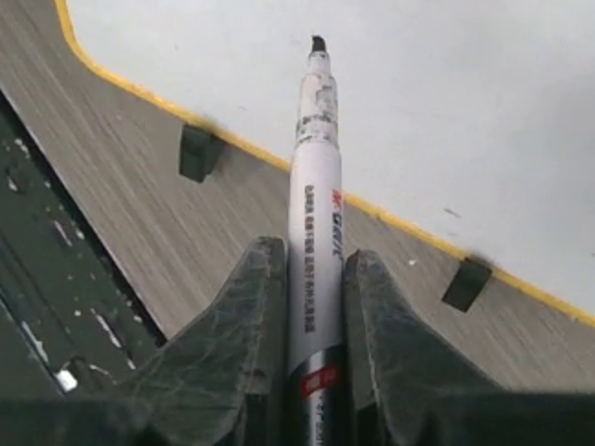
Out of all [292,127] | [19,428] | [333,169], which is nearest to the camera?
[19,428]

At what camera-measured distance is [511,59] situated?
0.253m

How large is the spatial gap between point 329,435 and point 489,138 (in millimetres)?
197

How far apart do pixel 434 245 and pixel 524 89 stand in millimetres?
113

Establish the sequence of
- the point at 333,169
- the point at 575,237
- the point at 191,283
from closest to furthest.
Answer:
the point at 333,169 < the point at 575,237 < the point at 191,283

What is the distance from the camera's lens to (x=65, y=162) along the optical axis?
429 millimetres

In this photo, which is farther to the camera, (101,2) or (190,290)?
(190,290)

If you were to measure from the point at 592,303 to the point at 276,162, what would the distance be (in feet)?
0.504

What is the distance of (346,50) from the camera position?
0.290 metres

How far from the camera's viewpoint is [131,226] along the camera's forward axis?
16.57 inches

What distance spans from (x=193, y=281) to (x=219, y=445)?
356mm

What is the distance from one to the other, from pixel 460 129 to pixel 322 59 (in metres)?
0.134

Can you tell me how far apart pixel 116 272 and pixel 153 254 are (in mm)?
25

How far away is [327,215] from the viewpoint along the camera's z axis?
14.1 centimetres

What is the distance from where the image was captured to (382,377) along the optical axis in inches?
3.46

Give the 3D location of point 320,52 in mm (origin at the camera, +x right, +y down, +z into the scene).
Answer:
(5, -37, 171)

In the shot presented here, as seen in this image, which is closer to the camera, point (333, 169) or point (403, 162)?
point (333, 169)

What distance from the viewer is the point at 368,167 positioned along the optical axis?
1.114ft

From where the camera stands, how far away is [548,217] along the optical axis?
0.991 ft

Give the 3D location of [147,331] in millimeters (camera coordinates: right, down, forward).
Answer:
(-77, 56, 422)

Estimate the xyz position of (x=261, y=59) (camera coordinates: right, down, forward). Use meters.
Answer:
(-0.014, -0.067, 0.321)

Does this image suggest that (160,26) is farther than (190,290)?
No

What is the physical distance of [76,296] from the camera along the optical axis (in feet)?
1.415
